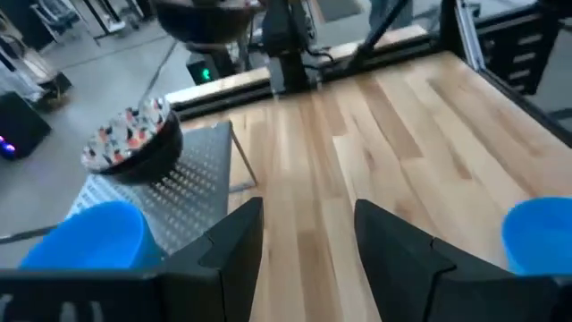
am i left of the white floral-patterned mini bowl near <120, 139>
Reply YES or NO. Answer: NO.
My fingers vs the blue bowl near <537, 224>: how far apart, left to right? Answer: 28.0 cm to the right.
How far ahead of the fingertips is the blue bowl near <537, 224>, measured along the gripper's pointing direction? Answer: 19.4 cm.
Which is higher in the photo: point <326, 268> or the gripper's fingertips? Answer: The gripper's fingertips.
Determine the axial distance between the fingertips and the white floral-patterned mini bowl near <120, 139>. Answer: 23.3 cm.
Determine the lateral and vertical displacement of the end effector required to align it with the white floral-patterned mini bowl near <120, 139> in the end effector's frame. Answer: 21.0 cm to the left, then 3.3 cm down.
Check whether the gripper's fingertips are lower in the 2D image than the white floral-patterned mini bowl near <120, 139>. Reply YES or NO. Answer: YES.
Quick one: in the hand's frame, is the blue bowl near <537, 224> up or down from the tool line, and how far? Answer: 12.5 cm down.
